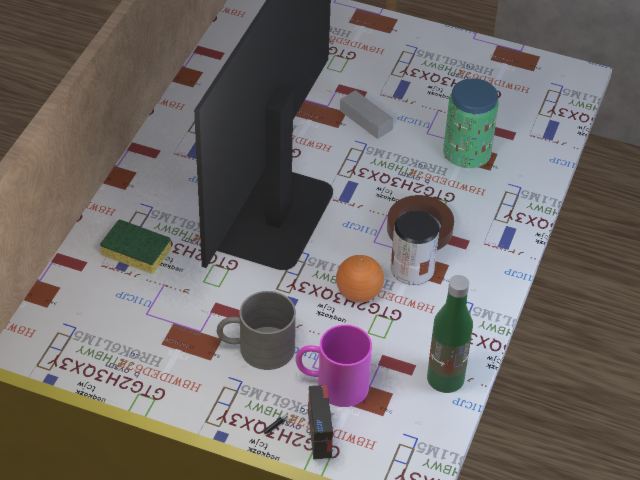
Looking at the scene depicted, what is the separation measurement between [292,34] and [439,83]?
0.521 metres

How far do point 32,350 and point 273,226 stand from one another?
46.7 cm

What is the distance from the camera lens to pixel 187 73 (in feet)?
9.520

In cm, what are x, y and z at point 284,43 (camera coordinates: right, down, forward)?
(-5.6, -31.3, 242.9)

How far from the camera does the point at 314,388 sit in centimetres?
231.8

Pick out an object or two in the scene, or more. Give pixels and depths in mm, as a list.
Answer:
- sponge (135, 246): 2560 mm
- box (320, 422): 2276 mm

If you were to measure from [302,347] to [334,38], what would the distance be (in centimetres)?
84.5

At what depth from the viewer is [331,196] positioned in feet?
8.798

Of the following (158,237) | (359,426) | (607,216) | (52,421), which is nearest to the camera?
(52,421)

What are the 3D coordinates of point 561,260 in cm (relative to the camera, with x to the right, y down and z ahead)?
(55.9, 4.7, 353.4)

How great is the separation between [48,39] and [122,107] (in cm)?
141.4

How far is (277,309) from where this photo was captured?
2.445m

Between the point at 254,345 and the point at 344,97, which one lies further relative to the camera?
the point at 344,97

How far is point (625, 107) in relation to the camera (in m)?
3.724

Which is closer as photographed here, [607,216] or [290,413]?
[290,413]

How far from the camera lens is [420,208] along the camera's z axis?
104.80 inches

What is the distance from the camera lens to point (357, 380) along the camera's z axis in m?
2.339

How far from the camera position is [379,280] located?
2490 mm
